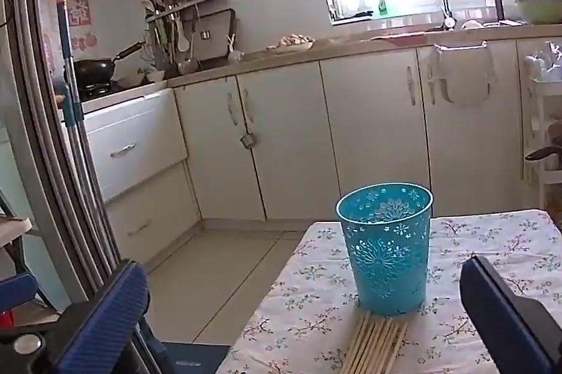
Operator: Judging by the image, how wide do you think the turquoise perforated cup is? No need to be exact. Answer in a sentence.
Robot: I'd put it at 11 cm.
